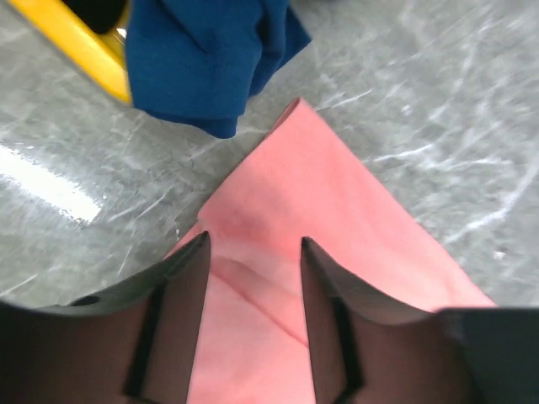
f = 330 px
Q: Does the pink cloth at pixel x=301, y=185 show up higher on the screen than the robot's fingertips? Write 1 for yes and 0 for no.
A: 1
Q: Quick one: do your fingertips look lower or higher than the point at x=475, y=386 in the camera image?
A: higher
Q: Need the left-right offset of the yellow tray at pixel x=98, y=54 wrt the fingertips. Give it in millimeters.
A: 54 millimetres left
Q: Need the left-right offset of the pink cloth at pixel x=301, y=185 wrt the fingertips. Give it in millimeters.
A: 28 millimetres right
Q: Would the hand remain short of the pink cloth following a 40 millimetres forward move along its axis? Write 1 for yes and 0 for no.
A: 1
